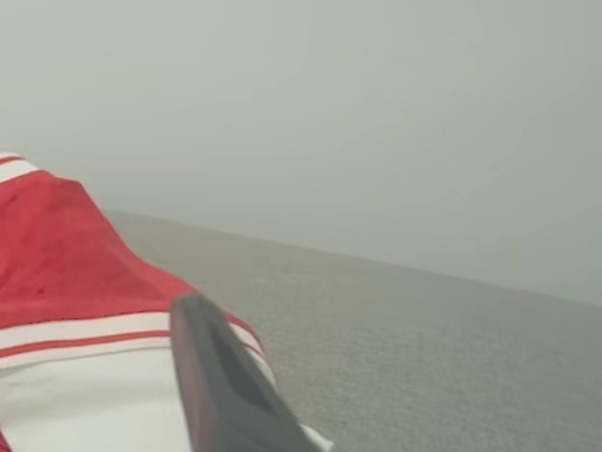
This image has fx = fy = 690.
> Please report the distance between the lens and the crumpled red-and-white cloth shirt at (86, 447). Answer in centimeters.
Close to 24.9 cm.
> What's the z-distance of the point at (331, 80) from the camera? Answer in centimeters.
The camera is 67.7 cm from the point at (331, 80).
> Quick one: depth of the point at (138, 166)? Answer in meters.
I'd say 0.719 m.
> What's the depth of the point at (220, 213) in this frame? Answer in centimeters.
Estimated at 73.1 cm.
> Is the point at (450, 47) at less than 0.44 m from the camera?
No.
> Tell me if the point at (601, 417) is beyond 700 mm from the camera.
No.
